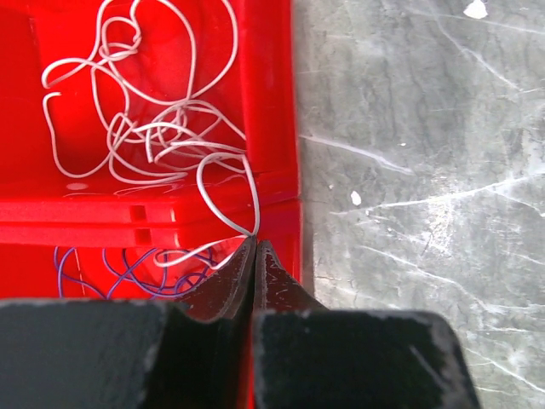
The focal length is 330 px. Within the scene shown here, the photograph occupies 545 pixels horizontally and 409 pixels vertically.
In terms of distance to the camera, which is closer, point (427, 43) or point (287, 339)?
point (287, 339)

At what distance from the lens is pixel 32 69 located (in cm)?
20.6

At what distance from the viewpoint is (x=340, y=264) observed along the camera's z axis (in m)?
0.20

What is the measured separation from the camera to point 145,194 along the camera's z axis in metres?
0.14

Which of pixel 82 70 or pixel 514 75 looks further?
pixel 82 70

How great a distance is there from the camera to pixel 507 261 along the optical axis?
0.18 meters

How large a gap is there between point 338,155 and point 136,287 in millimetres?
164

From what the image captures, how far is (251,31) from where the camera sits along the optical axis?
0.14 meters

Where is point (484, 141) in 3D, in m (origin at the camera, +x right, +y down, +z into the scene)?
(0.109, -0.033, 0.168)

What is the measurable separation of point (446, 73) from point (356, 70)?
44 mm

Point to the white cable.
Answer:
[162, 136]

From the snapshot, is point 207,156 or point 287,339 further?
point 207,156

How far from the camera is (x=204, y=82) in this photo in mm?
190

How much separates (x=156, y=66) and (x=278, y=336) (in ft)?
0.66

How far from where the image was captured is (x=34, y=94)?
0.21 metres

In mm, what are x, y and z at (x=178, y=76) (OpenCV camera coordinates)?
(-54, -76, 193)

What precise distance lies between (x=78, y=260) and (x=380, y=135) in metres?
0.22

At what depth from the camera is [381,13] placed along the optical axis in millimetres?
165
